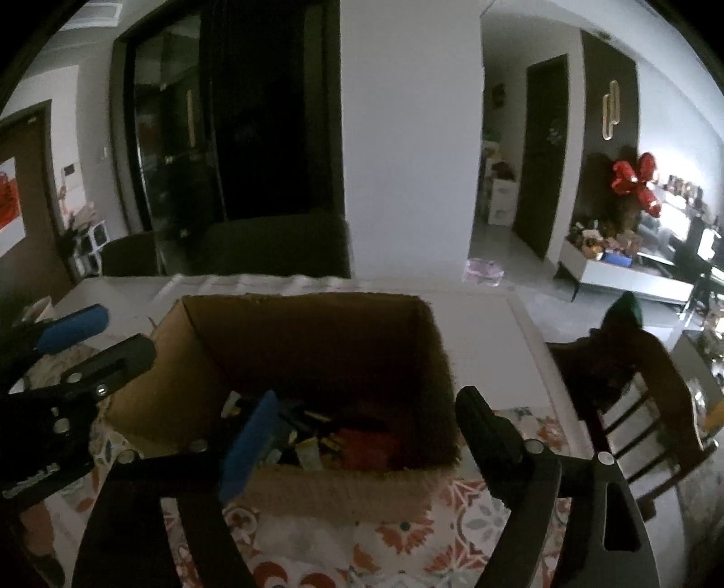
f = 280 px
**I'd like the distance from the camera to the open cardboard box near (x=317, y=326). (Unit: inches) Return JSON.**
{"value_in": 9.3}

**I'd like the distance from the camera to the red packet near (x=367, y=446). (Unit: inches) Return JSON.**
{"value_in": 9.6}

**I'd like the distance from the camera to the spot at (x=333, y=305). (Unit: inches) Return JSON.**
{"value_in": 8.9}

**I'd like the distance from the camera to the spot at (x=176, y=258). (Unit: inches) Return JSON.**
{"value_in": 62.0}

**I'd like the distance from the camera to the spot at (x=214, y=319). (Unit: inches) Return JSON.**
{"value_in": 9.3}

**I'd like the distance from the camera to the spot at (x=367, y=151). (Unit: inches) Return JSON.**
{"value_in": 40.7}

